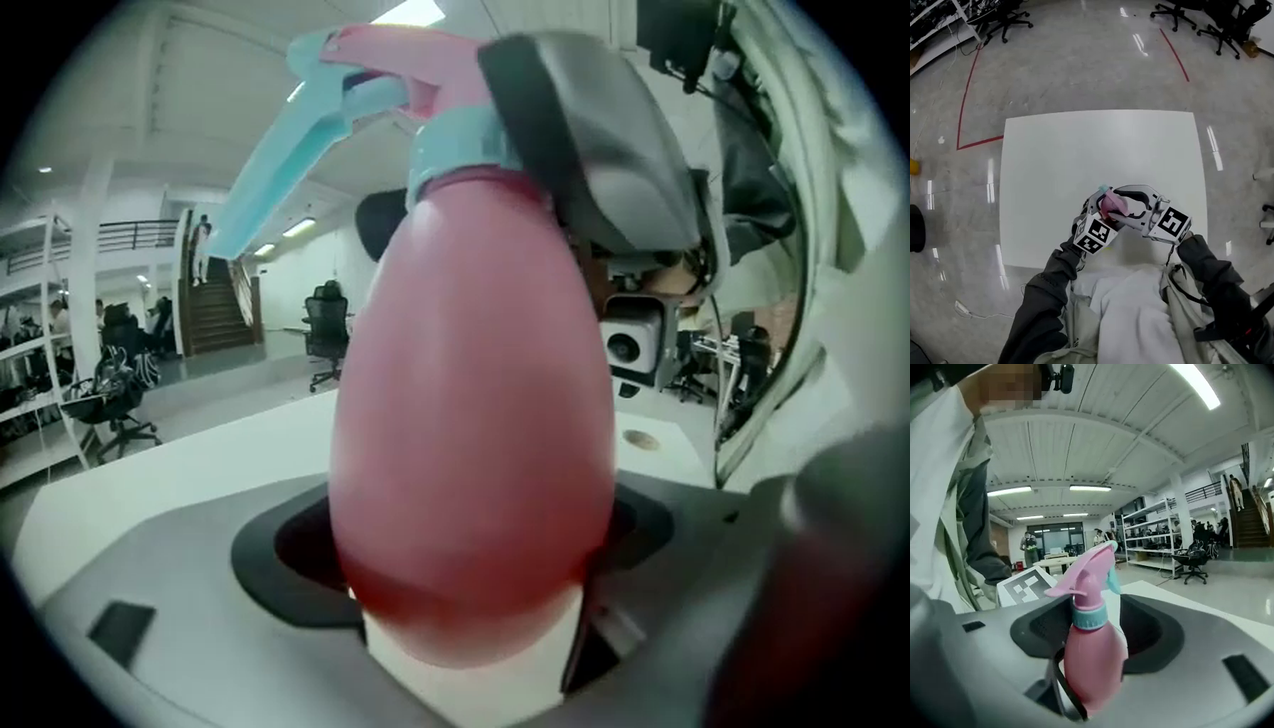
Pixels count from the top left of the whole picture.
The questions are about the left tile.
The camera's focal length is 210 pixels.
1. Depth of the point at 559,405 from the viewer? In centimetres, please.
4.3 cm
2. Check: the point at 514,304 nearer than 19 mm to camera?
No
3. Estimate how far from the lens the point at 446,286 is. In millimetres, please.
48 mm
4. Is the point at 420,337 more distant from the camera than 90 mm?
No
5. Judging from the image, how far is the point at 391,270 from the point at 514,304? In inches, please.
1.3 in
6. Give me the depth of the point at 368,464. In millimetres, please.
45 mm
